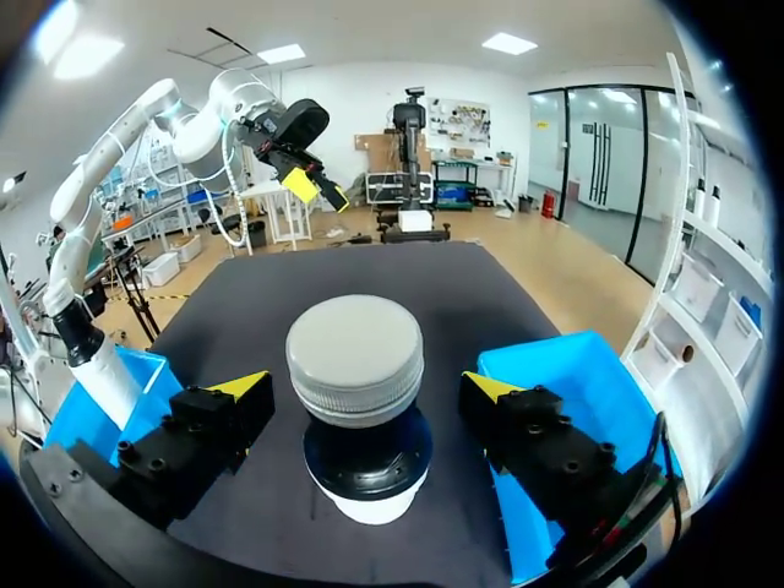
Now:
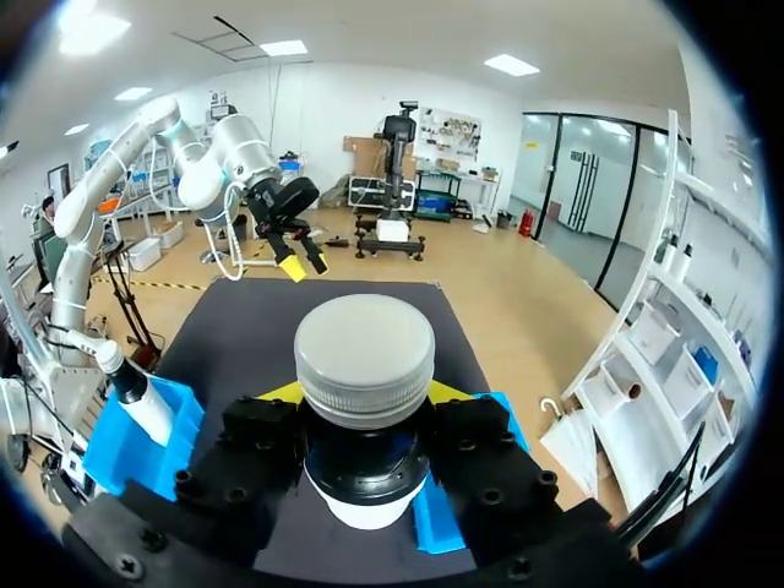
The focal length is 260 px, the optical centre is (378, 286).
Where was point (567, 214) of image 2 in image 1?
[588, 190]
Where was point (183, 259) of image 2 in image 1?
[201, 270]
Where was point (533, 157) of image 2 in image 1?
[545, 136]
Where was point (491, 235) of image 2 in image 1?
[515, 220]
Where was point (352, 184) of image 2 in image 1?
[368, 181]
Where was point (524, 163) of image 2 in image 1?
[538, 144]
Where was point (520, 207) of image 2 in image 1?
[539, 190]
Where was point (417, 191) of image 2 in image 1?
[435, 182]
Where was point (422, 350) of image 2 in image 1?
moved
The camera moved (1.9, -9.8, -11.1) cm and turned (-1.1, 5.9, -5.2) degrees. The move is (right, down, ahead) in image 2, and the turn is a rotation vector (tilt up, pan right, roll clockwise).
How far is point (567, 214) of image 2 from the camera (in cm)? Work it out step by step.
Same point in image 1: (588, 190)
Lens distortion: too large to triangulate
Depth ≈ 305.0 cm
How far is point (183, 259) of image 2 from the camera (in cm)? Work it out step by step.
Same point in image 1: (201, 270)
Lens distortion: too large to triangulate
Depth ≈ 216.0 cm
